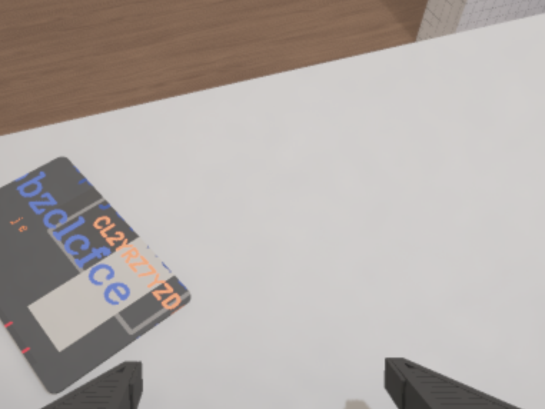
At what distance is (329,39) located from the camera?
1.600 meters

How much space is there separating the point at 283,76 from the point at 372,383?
0.146 meters

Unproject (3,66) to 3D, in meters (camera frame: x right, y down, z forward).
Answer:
(-0.708, -0.365, 1.458)

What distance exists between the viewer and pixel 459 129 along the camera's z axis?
247 millimetres

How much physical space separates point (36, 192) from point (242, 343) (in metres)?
0.099

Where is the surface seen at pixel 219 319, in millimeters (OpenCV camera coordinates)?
(-17, 37, 182)

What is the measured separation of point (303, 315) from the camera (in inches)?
7.30

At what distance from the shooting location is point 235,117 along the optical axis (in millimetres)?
244

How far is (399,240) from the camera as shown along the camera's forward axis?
8.17 inches

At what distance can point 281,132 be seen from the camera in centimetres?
24.0

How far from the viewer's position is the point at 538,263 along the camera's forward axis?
20.5 centimetres

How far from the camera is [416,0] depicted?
5.707ft
